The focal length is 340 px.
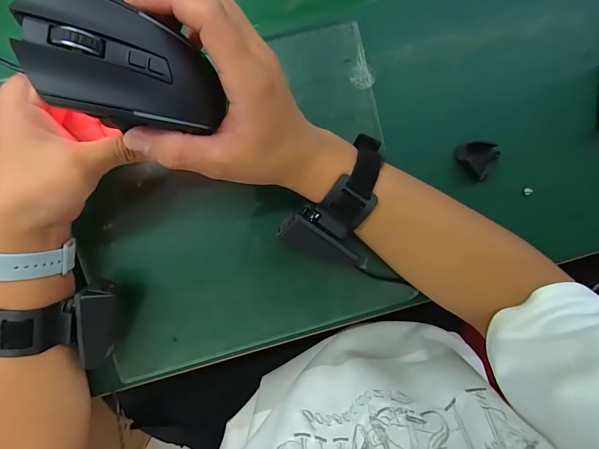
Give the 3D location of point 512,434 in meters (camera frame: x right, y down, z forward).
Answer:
(0.142, 0.140, 0.228)

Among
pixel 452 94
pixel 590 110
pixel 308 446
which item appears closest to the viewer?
pixel 308 446

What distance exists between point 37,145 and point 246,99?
0.450 feet

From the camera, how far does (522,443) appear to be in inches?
8.57

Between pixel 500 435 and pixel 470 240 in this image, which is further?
pixel 470 240

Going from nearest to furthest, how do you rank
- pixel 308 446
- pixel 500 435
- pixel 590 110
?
pixel 500 435, pixel 308 446, pixel 590 110

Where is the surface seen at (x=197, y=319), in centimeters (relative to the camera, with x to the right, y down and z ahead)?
(-9.8, 9.1, 32.4)

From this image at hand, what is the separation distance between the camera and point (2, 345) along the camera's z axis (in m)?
0.243

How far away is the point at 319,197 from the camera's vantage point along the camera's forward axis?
267mm

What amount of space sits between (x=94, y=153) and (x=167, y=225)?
4.15 inches

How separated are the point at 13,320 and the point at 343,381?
292mm

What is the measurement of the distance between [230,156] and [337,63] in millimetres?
165

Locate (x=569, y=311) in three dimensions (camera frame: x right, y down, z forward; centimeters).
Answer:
(20.2, 6.5, 25.5)

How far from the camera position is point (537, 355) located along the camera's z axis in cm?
24.0

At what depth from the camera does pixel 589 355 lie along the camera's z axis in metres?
0.218

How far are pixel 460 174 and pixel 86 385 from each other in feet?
1.334

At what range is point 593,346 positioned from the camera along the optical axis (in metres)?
0.221

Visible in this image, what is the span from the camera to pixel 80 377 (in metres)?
0.297

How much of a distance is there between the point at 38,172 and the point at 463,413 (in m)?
0.351

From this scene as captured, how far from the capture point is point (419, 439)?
0.254 meters

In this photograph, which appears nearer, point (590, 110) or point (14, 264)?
point (14, 264)

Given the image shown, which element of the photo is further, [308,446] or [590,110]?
[590,110]

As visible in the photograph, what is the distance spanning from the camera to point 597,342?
221 millimetres
